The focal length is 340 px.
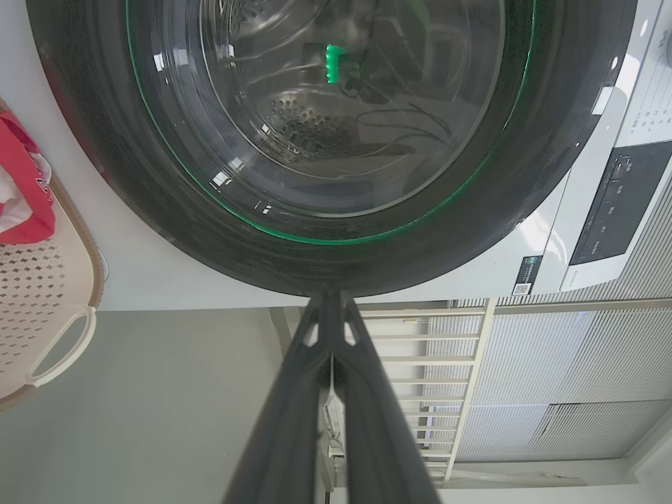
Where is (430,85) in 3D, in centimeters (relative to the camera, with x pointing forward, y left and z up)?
(35.8, -9.9, 17.3)

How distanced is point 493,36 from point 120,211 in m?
0.444

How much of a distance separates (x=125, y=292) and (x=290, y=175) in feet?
0.987

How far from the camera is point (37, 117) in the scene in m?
0.365

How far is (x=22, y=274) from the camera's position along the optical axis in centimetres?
43.1

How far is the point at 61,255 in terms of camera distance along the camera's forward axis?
0.430m

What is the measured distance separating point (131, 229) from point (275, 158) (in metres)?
0.207

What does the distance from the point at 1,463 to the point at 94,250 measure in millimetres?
338

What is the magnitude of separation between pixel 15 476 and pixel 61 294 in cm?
29.3

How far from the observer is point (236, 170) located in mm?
391

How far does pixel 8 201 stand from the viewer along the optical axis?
320 mm

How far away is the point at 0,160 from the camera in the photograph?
299mm

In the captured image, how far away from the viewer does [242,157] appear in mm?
395

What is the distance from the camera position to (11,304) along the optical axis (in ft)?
1.386

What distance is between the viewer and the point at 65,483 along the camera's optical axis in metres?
0.536

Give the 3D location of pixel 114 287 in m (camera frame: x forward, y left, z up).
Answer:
(0.477, 0.319, -0.051)

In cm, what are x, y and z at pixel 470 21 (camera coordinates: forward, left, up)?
(31.4, -12.3, 21.2)

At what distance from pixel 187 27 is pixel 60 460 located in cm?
68.7
